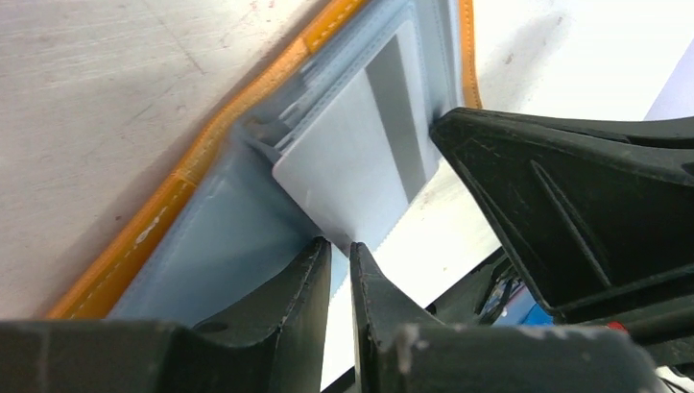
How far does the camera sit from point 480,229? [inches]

about 12.0 in

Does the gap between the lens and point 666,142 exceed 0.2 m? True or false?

false

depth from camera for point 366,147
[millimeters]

about 132 mm

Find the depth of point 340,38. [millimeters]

about 107 mm

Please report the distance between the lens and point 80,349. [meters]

about 0.032 m

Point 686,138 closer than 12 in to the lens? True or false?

true

